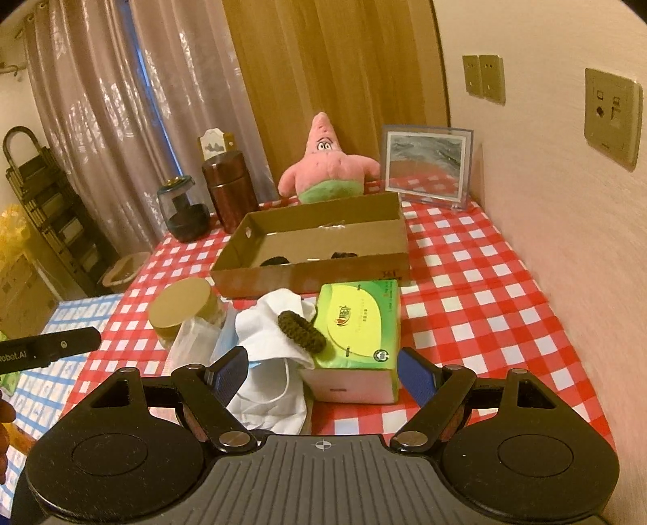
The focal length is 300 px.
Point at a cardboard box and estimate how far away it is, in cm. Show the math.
Location: (367, 226)
Endpoints: (218, 257), (406, 236)
Span in the image = √((406 − 218)² + (257 − 236)²) = 189 px
Physical span ≈ 33.6 cm
Distance = focal length × physical span ÷ span in the image = 300 × 33.6 ÷ 189 = 53.3 cm
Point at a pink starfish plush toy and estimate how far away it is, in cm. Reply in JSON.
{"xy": [326, 174], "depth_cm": 58.6}
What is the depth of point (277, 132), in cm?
66.7
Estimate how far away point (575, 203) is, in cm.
24.6
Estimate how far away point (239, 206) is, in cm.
65.8
